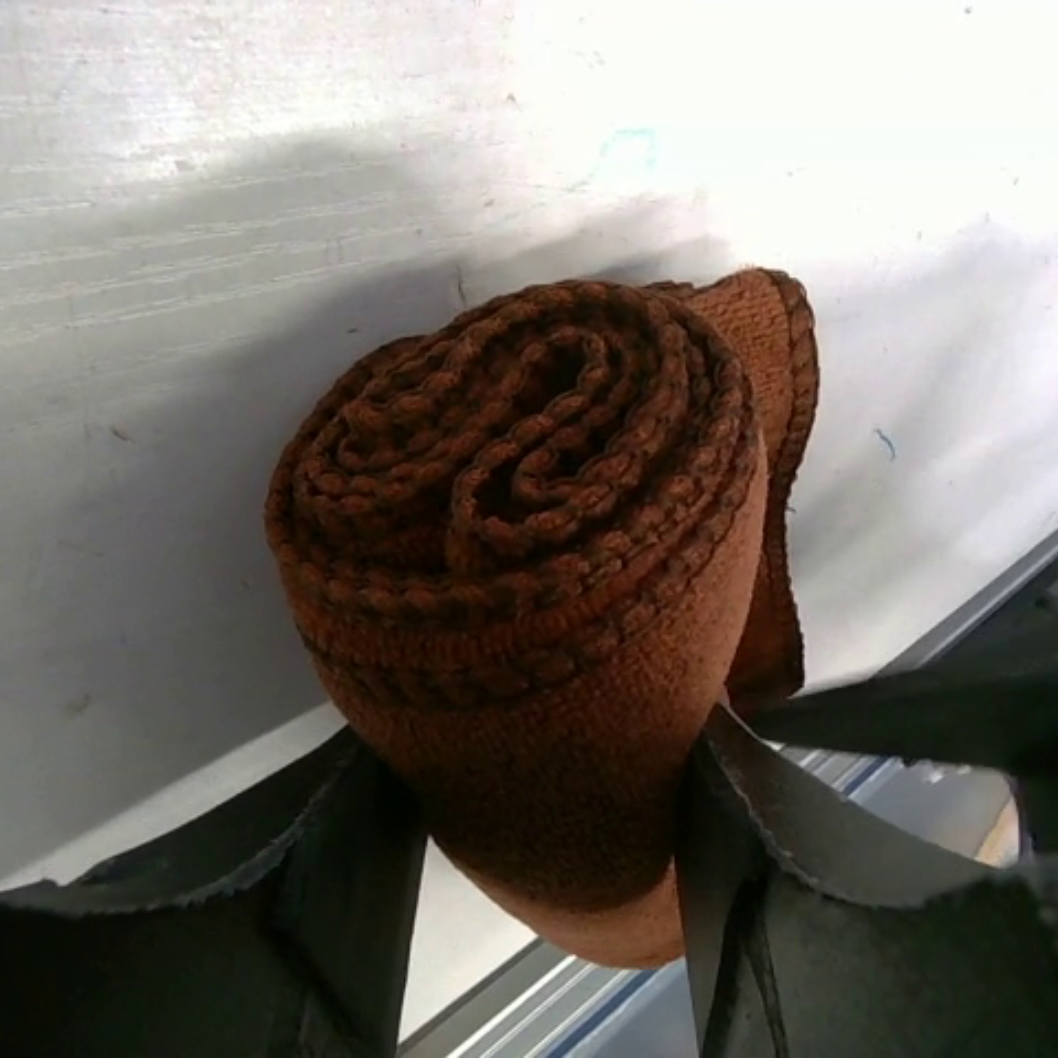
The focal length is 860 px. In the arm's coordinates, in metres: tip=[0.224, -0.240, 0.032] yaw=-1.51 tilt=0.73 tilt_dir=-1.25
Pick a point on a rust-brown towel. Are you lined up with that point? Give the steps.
Rust-brown towel: pixel (525, 512)
Spot straight below the gripper: (473, 605)
Error right in the picture ≈ -0.018 m, ignoring height (the point only appears right of the landing spot because of the viewpoint)
Error up in the picture ≈ 0.055 m
Picture right, in the arm's axes = (cos(yaw), sin(yaw)) = (cos(-1.51), sin(-1.51)) = (0.061, -0.998)
Picture up, in the arm's axes = (-sin(yaw), cos(yaw)) = (0.998, 0.061)
Move = error right × picture right + error up × picture up = -0.018 × (0.061, -0.998) + 0.055 × (0.998, 0.061) = (0.054, 0.021) m
New position = tip + move = (0.224, -0.240) + (0.054, 0.021) = (0.278, -0.219) m
Length of the move = √(0.054² + 0.021²) = 0.058 m
Lined up (within 0.02 m)? 0.058 ≥ 0.02, so no
